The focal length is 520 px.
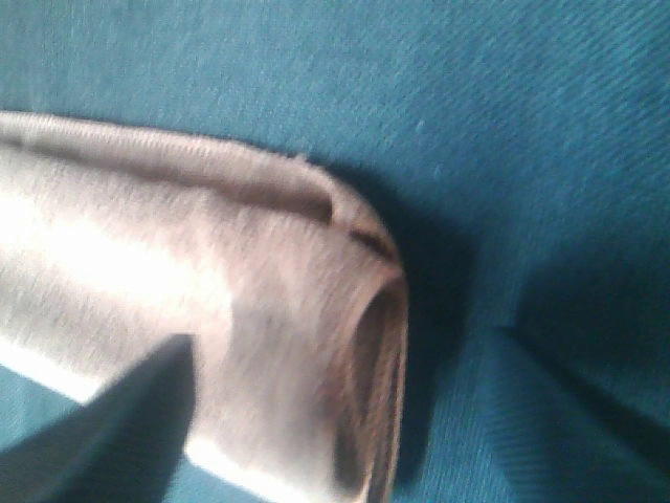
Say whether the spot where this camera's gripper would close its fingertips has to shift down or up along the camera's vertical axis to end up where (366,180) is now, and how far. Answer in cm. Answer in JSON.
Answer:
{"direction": "up", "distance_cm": 4.5}

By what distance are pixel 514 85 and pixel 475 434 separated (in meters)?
0.087

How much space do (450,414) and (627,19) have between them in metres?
0.101

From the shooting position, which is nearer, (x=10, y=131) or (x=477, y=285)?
(x=477, y=285)

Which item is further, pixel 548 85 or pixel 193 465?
pixel 193 465

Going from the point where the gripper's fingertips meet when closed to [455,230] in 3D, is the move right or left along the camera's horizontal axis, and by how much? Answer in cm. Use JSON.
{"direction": "right", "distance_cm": 3.0}

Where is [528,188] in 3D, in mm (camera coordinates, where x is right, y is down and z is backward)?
(45, -11, -122)

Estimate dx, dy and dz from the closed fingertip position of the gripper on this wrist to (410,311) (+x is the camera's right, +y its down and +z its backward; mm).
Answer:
(20, -11, -16)

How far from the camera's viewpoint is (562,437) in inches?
3.32

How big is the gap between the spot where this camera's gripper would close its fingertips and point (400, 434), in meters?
0.037

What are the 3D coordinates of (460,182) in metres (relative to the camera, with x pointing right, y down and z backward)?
(0.031, -0.012, -0.128)

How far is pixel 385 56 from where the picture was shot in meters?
0.131

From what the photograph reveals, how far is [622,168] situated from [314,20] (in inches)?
3.24

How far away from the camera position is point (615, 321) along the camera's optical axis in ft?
0.385

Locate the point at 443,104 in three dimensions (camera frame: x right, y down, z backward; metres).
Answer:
(0.026, -0.031, -0.127)

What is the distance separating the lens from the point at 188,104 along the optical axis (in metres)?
0.159

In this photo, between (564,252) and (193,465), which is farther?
(193,465)

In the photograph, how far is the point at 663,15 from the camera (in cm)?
10.5

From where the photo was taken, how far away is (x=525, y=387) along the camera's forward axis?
0.319 feet

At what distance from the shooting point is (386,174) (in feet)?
0.443

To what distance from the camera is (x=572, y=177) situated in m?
0.118

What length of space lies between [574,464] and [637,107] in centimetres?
7.3

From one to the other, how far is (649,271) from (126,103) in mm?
154

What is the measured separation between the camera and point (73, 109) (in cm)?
18.0

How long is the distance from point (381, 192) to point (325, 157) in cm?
1.9
